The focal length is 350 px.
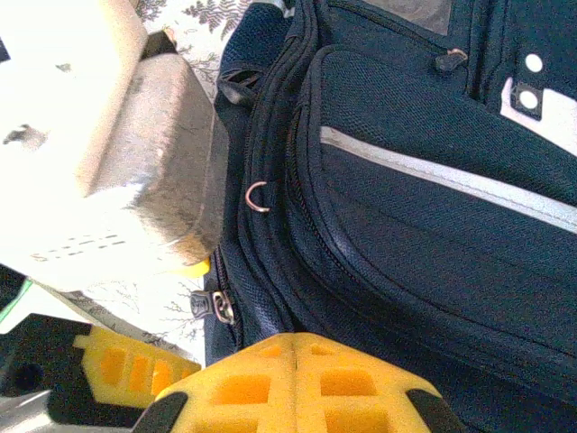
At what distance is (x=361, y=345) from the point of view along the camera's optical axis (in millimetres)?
119

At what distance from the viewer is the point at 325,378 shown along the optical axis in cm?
7.0

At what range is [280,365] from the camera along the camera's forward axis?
0.073 metres

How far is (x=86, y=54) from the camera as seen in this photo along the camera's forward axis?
0.066 metres

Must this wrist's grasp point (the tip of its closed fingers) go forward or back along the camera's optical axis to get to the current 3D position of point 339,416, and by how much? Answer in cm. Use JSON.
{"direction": "back", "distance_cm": 3.5}

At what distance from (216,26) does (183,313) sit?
0.863ft

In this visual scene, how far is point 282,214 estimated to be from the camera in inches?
5.06

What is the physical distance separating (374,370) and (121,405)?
79mm

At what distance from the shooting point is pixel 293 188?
0.417 feet

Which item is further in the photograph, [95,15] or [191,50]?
[191,50]

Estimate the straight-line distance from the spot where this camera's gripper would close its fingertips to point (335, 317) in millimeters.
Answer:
32

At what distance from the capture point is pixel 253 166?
131mm

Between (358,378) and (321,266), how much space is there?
0.053 metres

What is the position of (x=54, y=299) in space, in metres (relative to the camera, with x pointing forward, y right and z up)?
(0.254, -0.173, -0.060)

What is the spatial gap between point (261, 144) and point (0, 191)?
88 millimetres

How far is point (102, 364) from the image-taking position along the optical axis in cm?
10.2

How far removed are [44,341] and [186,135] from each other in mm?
69

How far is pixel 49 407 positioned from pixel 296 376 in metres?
0.065

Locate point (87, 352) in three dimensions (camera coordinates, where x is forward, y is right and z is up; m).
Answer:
(0.099, -0.058, -0.039)

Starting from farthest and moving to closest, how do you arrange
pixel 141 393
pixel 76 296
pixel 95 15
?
pixel 76 296 > pixel 141 393 > pixel 95 15

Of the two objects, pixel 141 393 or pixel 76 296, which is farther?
pixel 76 296

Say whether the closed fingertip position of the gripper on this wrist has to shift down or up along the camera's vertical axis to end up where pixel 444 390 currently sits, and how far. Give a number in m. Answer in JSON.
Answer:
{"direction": "down", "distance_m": 0.026}

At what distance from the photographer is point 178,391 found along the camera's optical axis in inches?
2.53

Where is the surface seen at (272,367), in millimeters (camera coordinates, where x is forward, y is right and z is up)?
(72, -4, -31)

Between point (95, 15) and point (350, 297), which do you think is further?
point (350, 297)

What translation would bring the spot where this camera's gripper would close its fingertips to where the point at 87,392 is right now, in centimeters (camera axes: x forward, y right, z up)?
(0.2, -5.7, -1.3)

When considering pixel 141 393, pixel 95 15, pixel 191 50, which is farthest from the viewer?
pixel 191 50
